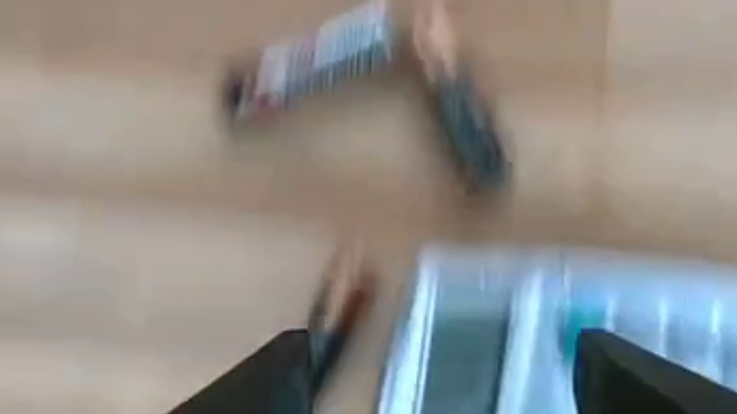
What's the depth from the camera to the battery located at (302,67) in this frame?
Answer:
7.8 in
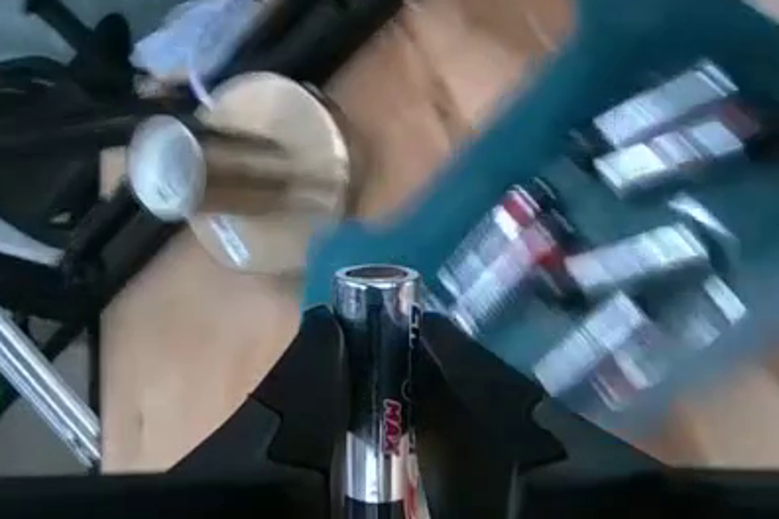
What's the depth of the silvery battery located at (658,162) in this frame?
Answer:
7.4 in
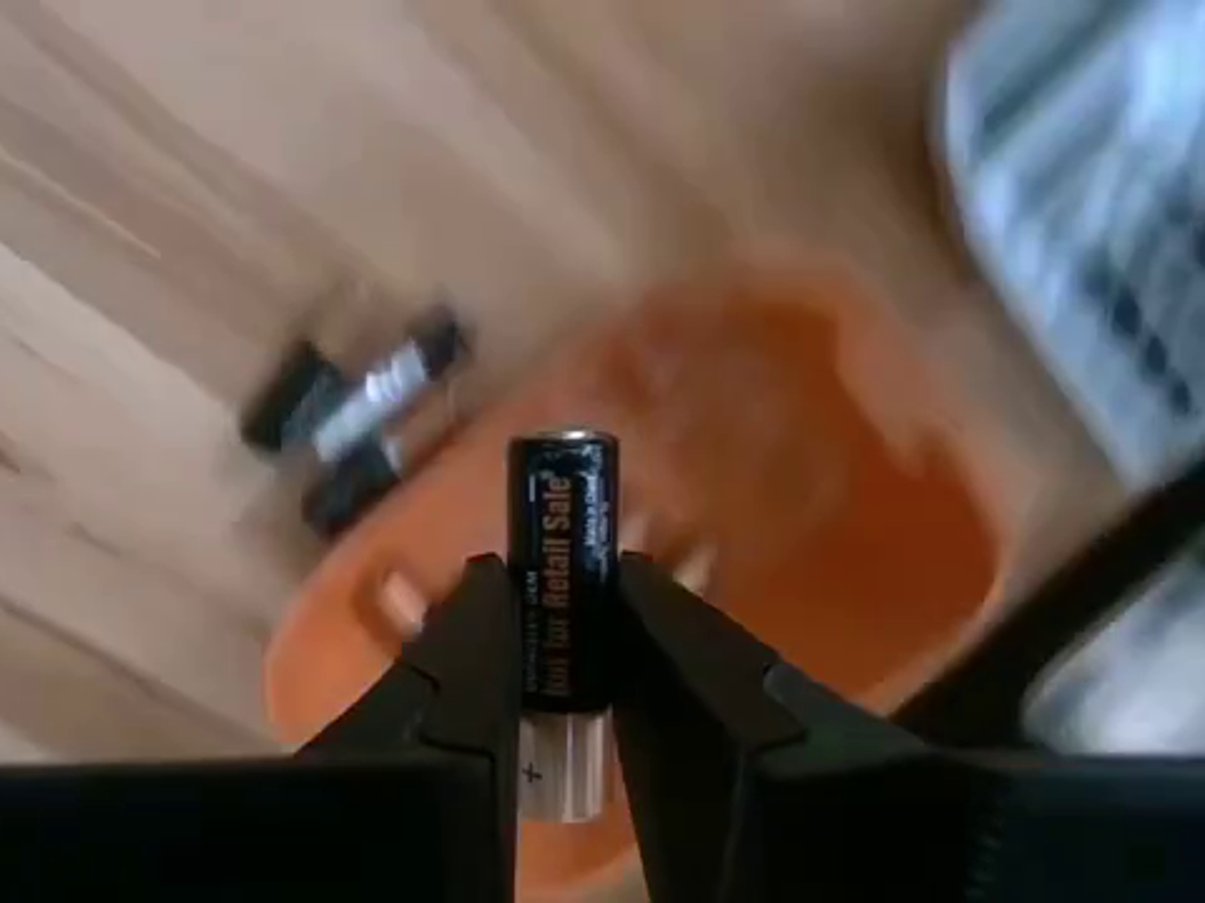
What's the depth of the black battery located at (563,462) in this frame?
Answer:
3.7 in
